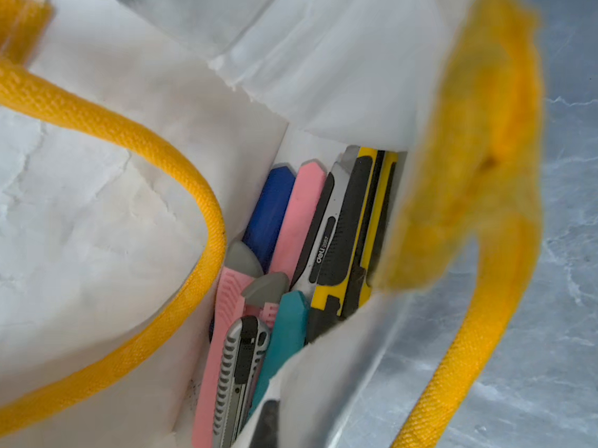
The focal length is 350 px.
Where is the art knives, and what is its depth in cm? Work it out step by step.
Pixel: (303, 231)
Endpoints: (280, 271), (317, 160)
Size in the image = sqrt((317 - 280)**2 + (271 - 160)**2) = 117 px
Physical size ~ 6.0 cm
Depth = focal length * physical size / size in the image = 350 * 6.0 / 117 = 17.9 cm
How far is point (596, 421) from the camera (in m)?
0.20
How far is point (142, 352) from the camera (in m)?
0.17
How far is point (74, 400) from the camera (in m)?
0.15
